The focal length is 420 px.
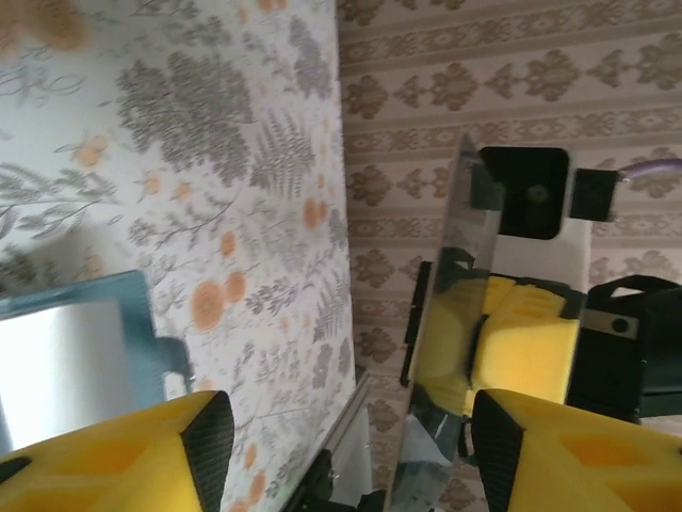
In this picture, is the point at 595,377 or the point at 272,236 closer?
the point at 595,377

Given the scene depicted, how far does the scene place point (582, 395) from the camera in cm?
17.2

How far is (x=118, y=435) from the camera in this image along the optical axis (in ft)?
0.23

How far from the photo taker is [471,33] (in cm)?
59.6

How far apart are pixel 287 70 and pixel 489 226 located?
0.40m

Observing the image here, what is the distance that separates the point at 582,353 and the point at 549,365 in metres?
0.07

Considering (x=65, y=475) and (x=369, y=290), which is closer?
(x=65, y=475)

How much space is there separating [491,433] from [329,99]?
554mm

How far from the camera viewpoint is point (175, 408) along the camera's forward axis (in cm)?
8.2

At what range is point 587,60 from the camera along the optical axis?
554 mm

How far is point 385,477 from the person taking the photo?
30.72 inches

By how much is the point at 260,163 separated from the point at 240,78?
78 millimetres

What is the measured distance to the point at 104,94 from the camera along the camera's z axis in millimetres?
238

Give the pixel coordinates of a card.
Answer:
(460,228)

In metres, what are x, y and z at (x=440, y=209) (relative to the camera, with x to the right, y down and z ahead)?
(0.151, -0.074, 0.656)

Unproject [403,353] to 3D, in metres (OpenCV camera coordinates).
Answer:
(0.102, 0.168, 0.721)

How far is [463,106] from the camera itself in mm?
618

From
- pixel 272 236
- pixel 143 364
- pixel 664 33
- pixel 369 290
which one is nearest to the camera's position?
pixel 143 364
